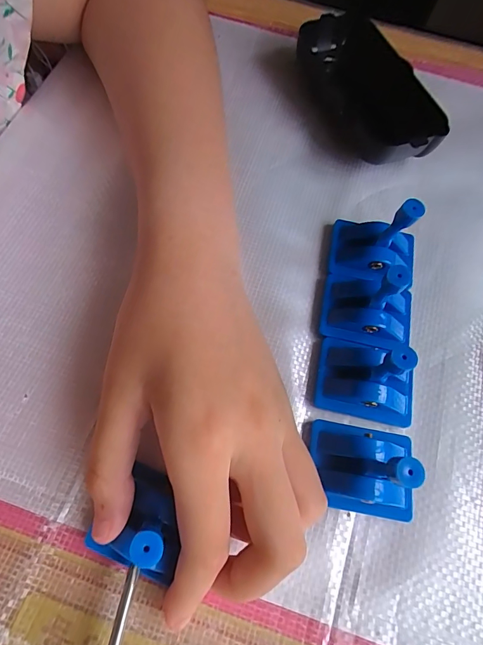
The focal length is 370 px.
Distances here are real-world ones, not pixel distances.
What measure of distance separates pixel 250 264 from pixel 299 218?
4.4 cm

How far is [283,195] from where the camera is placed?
0.212 metres

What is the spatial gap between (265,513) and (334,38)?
281 mm

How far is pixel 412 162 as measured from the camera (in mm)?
222

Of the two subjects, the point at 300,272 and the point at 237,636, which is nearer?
the point at 237,636

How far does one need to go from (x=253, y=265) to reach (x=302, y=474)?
0.104 meters

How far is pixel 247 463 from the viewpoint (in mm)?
124

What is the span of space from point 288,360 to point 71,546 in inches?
4.64

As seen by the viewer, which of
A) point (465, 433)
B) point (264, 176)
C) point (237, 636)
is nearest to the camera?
point (237, 636)

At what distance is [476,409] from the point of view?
0.588ft

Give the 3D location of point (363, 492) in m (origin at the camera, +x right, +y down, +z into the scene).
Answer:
(0.047, 0.066, 0.148)

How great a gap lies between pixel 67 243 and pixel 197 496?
146 millimetres

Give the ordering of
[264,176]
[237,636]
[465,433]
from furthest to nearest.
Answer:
[264,176] → [465,433] → [237,636]

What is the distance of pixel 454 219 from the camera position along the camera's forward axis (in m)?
0.221

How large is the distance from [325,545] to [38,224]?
8.31 inches

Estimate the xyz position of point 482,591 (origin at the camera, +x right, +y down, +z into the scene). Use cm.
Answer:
(9.6, 10.7, 15.3)

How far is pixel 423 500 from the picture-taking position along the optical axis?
0.538 ft

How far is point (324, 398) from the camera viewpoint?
17.1cm

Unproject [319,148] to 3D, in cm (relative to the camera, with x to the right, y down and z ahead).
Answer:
(4.9, -11.0, 23.0)

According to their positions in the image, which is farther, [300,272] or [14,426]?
[300,272]

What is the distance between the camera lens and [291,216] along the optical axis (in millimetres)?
209

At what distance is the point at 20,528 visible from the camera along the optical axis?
0.148 m

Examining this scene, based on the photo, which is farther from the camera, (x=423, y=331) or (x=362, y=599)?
(x=423, y=331)
